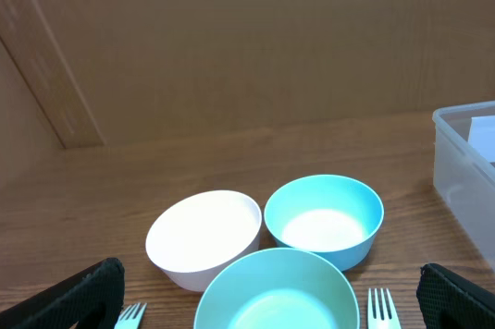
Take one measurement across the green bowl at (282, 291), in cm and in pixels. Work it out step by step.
Real span ≈ 11.4 cm
Edge pixels: (205, 290), (352, 290)
Span in pixels = 352 − 205 = 147 px
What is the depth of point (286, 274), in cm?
27.0
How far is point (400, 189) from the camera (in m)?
0.389
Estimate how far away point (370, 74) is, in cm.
55.0
